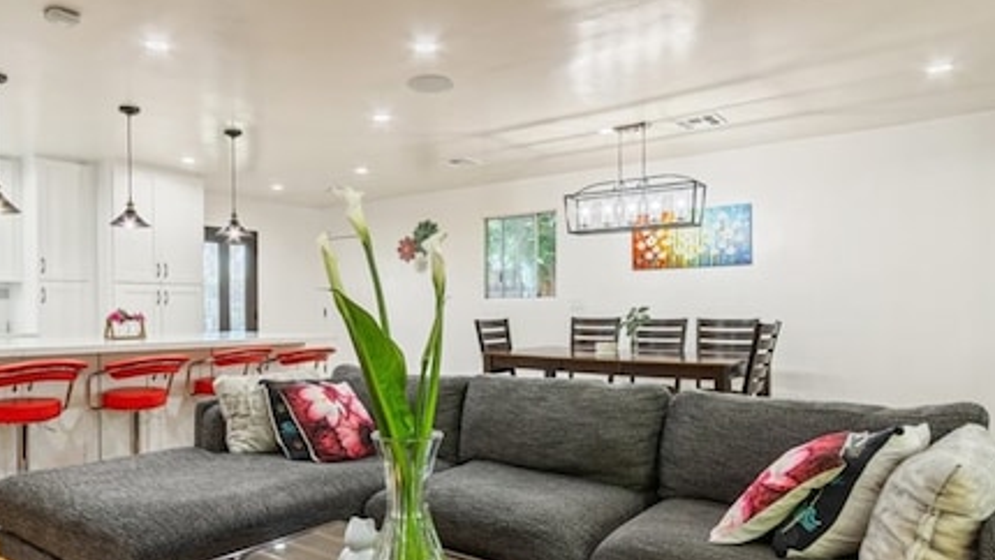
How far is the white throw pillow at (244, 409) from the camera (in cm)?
318.2
